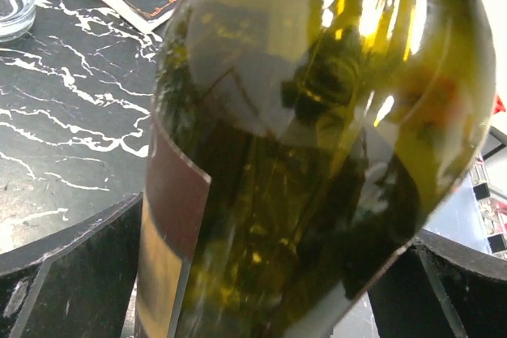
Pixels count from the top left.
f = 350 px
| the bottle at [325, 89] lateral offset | Right: 15 mm |
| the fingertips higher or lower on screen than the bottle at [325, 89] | Lower |
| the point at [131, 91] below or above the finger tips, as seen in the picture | Above |
